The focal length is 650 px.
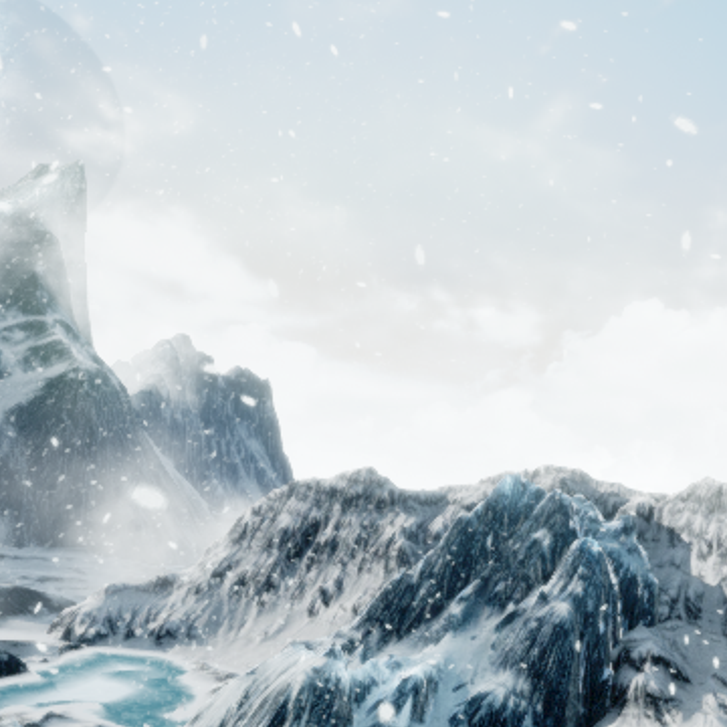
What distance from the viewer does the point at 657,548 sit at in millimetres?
16898

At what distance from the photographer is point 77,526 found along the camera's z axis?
37.4 metres

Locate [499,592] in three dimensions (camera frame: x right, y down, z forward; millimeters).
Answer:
(3198, 5092, 15138)

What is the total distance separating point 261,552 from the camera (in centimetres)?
2065

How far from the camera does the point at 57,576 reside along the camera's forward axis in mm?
27818

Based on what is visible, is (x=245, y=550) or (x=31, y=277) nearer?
(x=245, y=550)

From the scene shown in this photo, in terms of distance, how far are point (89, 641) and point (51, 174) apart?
61.3 meters

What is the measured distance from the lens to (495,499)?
17.5 metres

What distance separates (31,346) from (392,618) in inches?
1588

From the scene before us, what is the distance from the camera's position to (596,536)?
16.4 m

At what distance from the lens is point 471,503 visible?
2097cm

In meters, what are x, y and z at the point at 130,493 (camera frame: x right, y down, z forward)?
(-13.29, 7.29, 40.83)

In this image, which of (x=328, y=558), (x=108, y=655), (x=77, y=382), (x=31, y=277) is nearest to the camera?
(x=108, y=655)

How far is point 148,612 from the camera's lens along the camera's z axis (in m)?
19.0

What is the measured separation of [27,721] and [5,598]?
9819 mm

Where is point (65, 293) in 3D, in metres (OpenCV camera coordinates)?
(-24.92, -6.34, 57.80)

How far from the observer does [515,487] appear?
705 inches

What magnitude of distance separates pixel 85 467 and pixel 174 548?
22.9 feet

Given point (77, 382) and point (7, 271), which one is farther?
point (7, 271)

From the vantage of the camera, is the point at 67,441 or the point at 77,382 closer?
the point at 67,441

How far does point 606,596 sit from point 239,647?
934cm

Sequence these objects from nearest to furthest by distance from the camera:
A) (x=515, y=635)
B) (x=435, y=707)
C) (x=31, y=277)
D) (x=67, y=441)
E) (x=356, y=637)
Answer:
(x=435, y=707)
(x=515, y=635)
(x=356, y=637)
(x=67, y=441)
(x=31, y=277)

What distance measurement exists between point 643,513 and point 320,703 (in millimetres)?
11076
